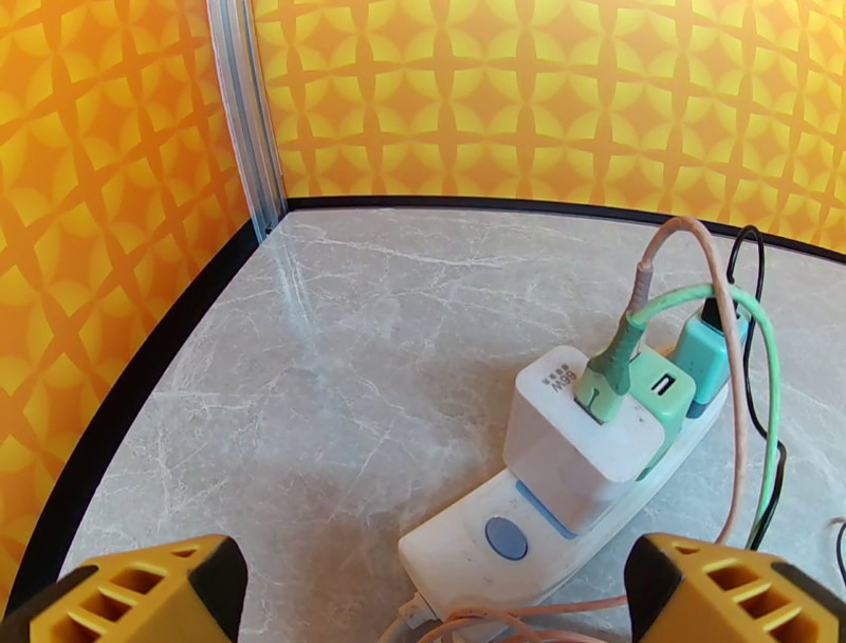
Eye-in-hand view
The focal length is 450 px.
- Relative to the photo, should the white power strip be pushed down or up so it arrives at the mint-green plug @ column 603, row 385?
1: up
2: down
- 1: up
- Toward which side of the frame must the mint-green plug be moved to get to the white power strip? Pick left or right.
1: right
2: left
- 2: left
